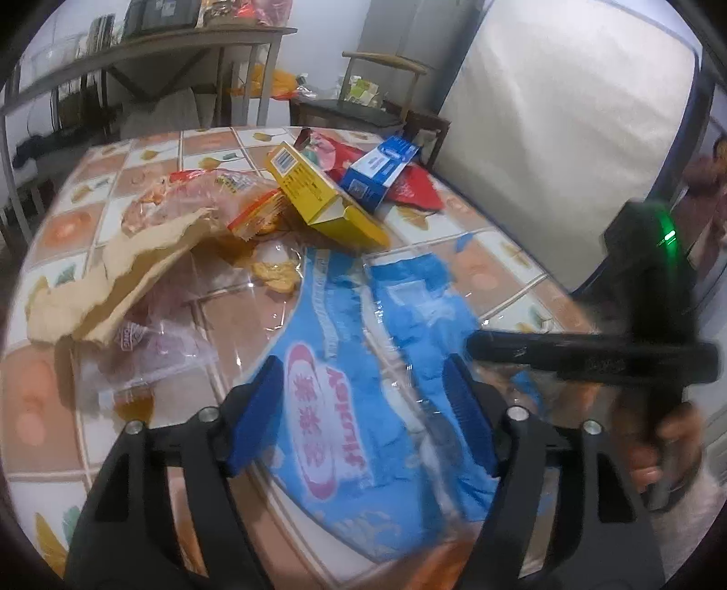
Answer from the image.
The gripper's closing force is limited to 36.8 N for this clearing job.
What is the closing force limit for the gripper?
36.8 N
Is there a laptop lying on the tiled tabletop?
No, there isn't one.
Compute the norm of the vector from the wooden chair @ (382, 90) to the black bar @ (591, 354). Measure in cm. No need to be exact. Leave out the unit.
203
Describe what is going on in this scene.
A dark gripper with blue parts on its jaws reaches over a tiled table covered with crumpled wrappers, plastic packaging and small cartons. Another dark device, with a green light on it, is held by a hand at the right. Behind the table are a chair, another table with things on it and a large pale panel.
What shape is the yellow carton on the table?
It is a long rectangular box.
